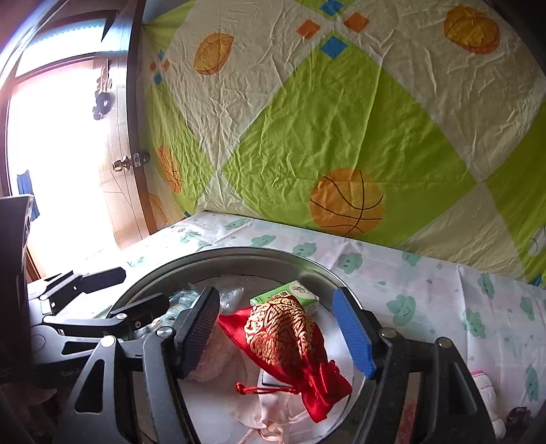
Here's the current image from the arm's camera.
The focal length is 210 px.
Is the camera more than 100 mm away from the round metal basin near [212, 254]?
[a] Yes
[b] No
a
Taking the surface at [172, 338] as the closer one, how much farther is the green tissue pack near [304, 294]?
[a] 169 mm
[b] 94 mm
a
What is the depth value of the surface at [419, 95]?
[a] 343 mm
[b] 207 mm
b
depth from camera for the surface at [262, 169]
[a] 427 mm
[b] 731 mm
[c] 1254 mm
a
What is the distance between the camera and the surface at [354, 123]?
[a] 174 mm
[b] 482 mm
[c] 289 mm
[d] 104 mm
c
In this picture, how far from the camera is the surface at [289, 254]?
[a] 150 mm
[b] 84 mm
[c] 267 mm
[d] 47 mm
c
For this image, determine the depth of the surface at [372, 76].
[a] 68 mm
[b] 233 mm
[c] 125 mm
b
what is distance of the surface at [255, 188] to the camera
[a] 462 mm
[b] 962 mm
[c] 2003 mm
a
